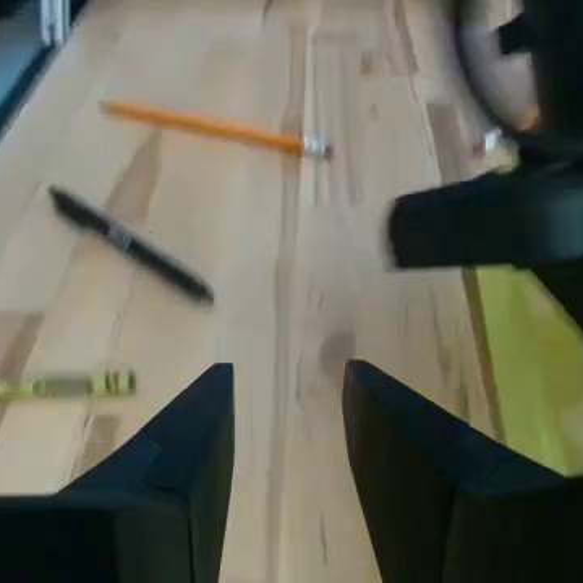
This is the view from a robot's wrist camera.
[INFO] fingertip offset to the orange pencil at <300, 144>: Right: 0.03 m, up: 0.03 m, forward: 0.27 m.
